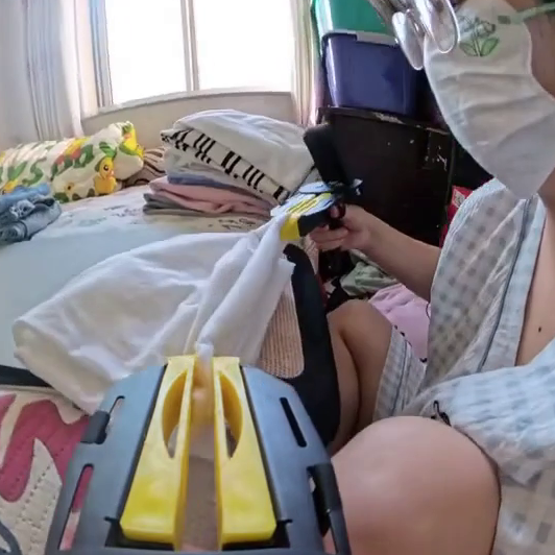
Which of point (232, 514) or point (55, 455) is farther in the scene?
point (55, 455)

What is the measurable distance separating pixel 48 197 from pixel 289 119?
1776mm

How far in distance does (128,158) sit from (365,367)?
1.907 m

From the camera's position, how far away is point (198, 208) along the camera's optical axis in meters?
0.931

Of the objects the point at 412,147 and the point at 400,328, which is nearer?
the point at 400,328

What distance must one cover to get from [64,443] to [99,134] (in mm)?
2155

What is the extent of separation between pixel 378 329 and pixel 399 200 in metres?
1.039

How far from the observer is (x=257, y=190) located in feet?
2.912

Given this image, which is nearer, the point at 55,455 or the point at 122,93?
the point at 55,455

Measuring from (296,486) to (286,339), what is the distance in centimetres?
31.6

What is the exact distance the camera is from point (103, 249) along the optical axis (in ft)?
1.982

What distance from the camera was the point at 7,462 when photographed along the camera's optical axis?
12.3cm

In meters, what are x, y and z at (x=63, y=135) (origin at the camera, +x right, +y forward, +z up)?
(-1.842, 2.130, 1.477)

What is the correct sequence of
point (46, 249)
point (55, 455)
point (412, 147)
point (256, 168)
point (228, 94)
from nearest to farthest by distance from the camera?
1. point (55, 455)
2. point (46, 249)
3. point (256, 168)
4. point (412, 147)
5. point (228, 94)

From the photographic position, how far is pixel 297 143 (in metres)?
0.956

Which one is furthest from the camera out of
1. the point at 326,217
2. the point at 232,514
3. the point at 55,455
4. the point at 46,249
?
the point at 46,249

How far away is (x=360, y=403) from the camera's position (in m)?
0.701

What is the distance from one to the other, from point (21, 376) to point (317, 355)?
36.1cm

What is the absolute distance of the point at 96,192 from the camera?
1.562 metres

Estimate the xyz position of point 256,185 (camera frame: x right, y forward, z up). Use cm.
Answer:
(-5.4, 87.3, 27.6)

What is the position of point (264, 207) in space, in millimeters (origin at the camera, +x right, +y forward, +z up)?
(-35, 922, 220)

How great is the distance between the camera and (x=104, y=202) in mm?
1257

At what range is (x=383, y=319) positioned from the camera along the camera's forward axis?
2.596 ft
